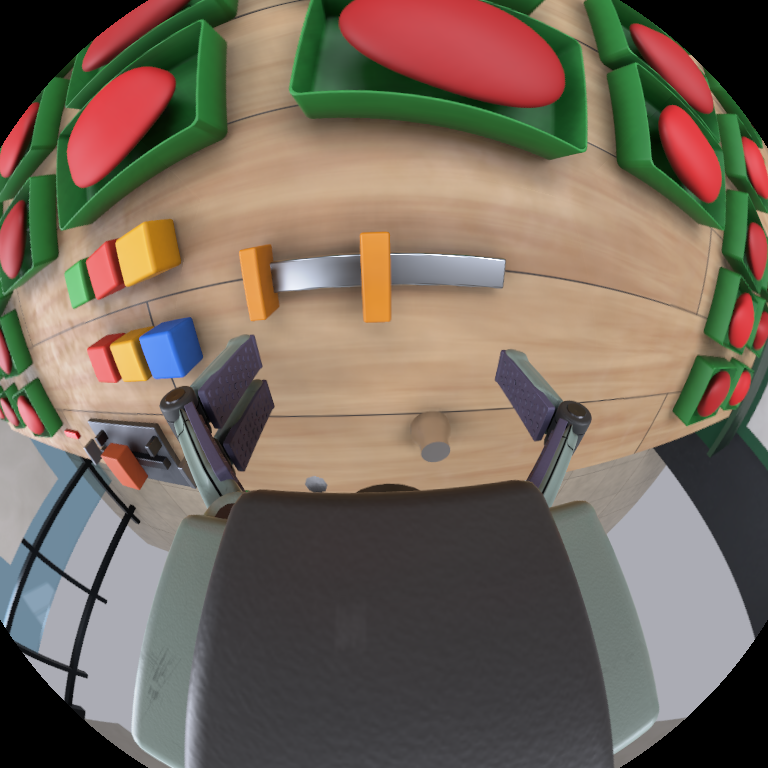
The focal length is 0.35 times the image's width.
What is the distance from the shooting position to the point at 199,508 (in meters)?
1.940

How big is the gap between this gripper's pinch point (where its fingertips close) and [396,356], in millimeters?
119

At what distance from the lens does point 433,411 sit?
0.285 meters

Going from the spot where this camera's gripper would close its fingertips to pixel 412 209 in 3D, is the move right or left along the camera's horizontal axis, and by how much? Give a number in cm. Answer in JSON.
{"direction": "right", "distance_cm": 2.4}

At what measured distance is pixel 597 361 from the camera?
25.7cm

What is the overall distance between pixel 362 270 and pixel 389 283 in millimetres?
18

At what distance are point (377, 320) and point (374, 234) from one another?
54 mm

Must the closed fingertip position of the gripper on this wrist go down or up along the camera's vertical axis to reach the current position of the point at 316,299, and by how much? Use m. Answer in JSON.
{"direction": "up", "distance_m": 0.064}

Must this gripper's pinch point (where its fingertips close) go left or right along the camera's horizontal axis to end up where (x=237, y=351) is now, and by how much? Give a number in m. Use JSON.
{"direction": "left", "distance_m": 0.061}

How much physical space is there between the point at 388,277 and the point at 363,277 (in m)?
0.015

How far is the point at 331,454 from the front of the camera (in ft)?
1.040

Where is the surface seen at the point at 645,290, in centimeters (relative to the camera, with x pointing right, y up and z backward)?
(31.7, 11.3, -20.5)

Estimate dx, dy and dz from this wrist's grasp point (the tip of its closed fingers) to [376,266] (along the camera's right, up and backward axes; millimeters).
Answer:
(-3, 62, -19)

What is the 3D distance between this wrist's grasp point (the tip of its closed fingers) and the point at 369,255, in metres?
0.070

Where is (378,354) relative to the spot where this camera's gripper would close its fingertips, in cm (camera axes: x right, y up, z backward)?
(-0.4, 1.9, -11.6)

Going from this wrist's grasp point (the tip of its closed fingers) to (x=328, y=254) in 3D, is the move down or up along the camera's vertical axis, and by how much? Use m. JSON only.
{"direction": "up", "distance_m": 0.096}

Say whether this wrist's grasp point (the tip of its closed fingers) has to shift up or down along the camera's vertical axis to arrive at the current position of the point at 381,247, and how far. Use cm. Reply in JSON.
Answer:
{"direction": "up", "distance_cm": 7.2}

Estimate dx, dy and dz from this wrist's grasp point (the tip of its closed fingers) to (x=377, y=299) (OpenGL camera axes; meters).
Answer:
(-0.003, 0.044, -0.030)

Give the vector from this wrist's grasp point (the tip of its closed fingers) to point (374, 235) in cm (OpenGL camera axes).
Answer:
(-0.4, 7.8, -0.9)

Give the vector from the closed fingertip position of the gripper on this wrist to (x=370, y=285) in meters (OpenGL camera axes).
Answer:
(-0.007, 0.052, -0.025)
